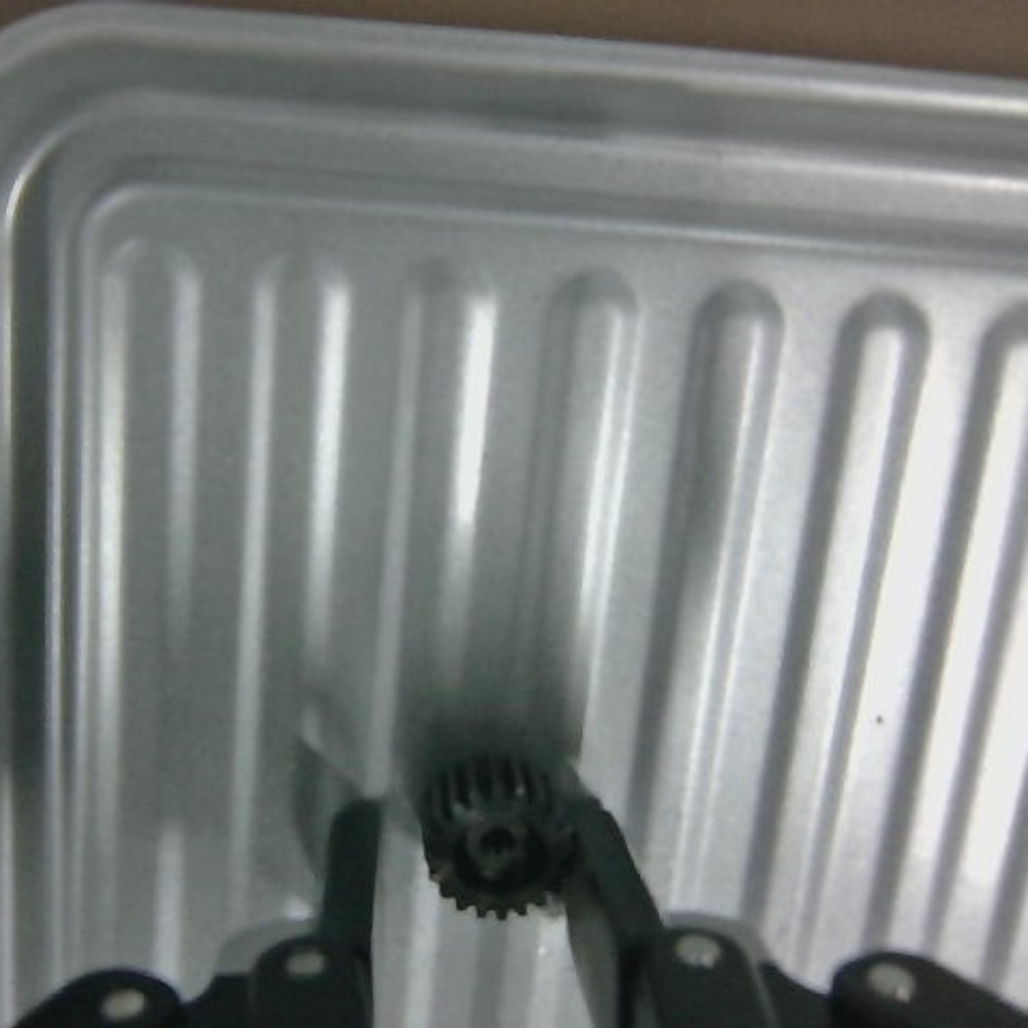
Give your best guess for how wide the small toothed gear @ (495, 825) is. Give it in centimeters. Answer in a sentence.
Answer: The real-world width of the small toothed gear @ (495, 825) is close to 2.1 cm.
